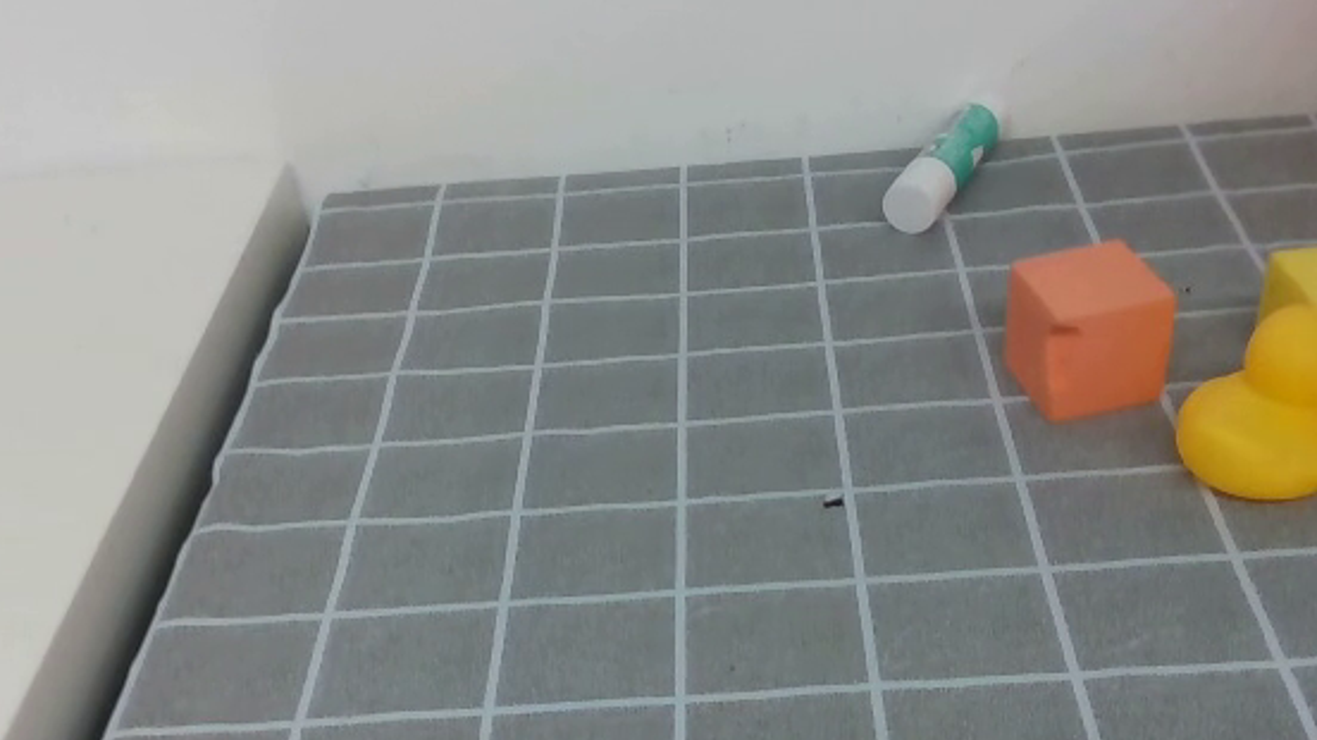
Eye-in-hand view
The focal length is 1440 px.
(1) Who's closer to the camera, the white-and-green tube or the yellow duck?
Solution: the yellow duck
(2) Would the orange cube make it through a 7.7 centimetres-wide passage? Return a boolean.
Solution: true
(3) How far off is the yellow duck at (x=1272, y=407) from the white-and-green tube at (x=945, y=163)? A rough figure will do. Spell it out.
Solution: twenty-one centimetres
